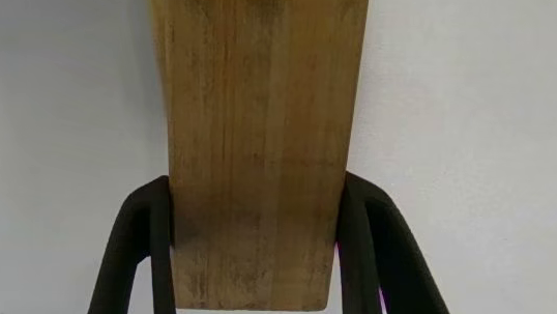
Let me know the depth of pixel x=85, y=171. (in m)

around 0.191m

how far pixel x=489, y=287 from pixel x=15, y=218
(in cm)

around 16.6cm

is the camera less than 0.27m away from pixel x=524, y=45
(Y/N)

Y

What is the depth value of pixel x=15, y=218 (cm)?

around 19.1cm

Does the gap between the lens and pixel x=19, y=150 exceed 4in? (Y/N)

Y

